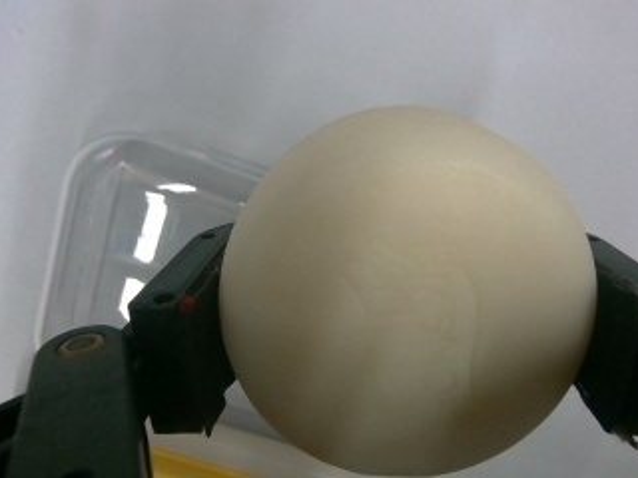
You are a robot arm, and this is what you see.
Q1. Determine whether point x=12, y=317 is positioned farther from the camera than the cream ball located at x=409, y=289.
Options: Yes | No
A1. Yes

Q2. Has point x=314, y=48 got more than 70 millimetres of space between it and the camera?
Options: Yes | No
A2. Yes

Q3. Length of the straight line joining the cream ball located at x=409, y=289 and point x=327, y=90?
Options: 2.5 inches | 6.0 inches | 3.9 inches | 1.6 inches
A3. 3.9 inches

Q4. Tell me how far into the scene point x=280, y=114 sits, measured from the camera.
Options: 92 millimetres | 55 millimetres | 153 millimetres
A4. 153 millimetres

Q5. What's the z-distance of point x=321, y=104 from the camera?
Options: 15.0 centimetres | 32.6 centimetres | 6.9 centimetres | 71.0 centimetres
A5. 15.0 centimetres

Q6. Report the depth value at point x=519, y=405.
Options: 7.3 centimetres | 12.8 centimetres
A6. 7.3 centimetres

